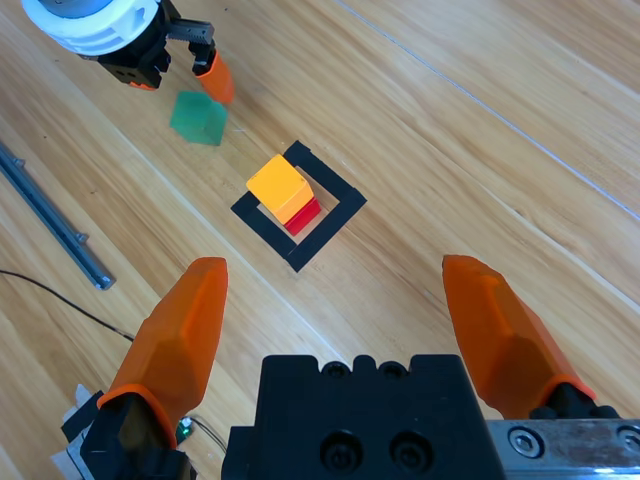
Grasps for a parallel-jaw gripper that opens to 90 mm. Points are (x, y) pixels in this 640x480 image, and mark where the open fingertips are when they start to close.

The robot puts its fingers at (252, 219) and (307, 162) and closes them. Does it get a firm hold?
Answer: Yes

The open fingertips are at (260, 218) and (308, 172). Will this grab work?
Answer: Yes

